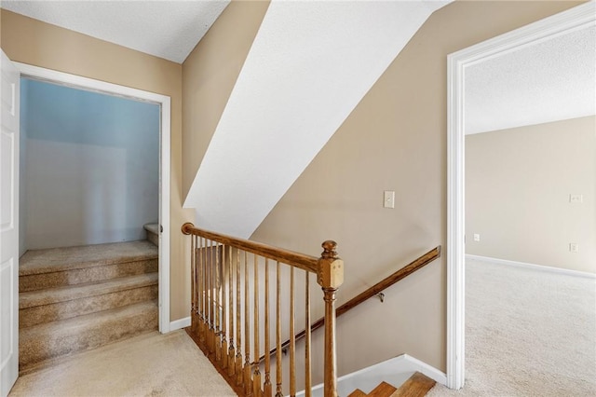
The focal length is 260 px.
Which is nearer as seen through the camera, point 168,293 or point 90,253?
point 168,293

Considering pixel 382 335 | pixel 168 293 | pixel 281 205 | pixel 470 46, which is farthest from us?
pixel 281 205

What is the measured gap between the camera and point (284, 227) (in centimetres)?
265

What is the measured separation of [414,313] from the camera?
1646 millimetres

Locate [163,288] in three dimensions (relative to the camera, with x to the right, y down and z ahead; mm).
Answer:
(-1139, 761, 2199)

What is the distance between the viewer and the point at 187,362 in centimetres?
183

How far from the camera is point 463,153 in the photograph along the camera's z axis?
57.2 inches

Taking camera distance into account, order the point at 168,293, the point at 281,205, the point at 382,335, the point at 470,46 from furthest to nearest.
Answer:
1. the point at 281,205
2. the point at 168,293
3. the point at 382,335
4. the point at 470,46

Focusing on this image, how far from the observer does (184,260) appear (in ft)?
7.59

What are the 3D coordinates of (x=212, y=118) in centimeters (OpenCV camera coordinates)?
(-58, -55, 178)

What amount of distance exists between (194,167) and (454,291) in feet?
6.45

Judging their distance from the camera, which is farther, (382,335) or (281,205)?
(281,205)

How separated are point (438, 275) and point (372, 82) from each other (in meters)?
1.35

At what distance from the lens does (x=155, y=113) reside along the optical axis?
145 inches

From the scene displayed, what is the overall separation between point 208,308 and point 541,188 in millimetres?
5059

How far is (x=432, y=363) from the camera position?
156 centimetres

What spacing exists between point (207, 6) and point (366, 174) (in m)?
1.50

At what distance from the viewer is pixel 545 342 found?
2018 millimetres

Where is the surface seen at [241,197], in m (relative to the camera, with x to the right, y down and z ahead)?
(-0.53, -0.01, 2.43)

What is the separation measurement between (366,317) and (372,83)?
5.61 ft

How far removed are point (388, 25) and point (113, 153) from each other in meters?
3.44

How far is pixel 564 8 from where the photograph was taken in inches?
45.4

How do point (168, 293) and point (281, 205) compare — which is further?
point (281, 205)
